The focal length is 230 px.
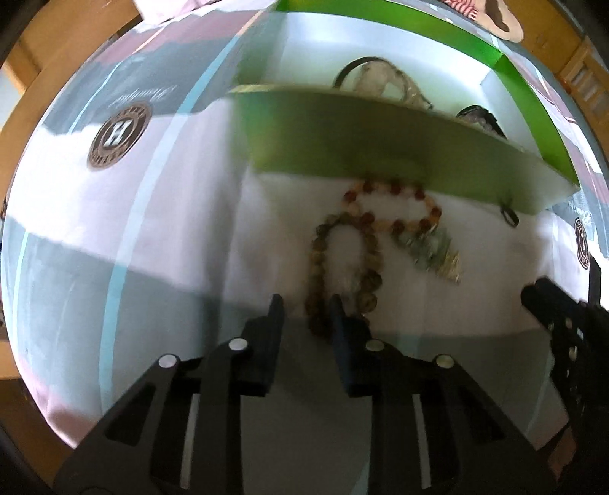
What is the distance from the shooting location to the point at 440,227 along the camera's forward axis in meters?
0.144

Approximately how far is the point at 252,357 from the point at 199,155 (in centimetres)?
12.9

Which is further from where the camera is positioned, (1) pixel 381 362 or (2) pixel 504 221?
(2) pixel 504 221

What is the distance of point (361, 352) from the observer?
7.6 cm

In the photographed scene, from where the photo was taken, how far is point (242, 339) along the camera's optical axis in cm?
7.9

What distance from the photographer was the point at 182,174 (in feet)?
0.472

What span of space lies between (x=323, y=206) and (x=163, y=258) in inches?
4.24

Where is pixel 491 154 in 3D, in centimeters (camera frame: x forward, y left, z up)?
(9.5, -10.7, 5.0)

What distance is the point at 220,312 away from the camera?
12.3 cm

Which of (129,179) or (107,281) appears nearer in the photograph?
(107,281)

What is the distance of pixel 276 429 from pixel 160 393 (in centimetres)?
9.1

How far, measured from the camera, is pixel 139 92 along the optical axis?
0.560 ft

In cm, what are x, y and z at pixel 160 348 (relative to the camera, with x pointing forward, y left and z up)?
(11.5, 8.9, -6.6)

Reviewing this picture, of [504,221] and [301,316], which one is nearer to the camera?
[301,316]

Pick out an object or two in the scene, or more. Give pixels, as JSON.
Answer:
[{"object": "brown bead bracelet", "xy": [342, 266]}, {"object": "orange bead bracelet", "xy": [396, 205]}]

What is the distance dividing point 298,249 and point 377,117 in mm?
83

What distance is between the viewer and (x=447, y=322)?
12.7cm

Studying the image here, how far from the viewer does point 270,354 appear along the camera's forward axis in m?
0.075
